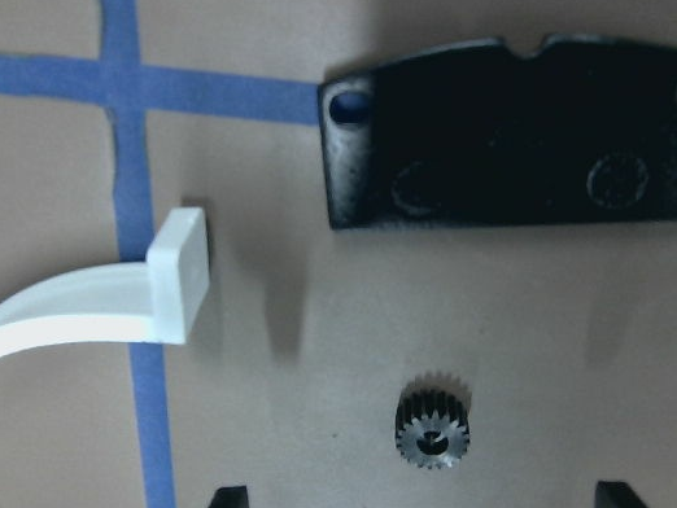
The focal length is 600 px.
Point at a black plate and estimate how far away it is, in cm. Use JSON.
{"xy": [524, 132], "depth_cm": 13.3}
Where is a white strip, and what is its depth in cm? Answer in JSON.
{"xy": [70, 310], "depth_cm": 14.6}
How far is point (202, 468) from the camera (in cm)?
19.5
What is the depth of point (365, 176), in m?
0.139
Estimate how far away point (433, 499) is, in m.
0.198
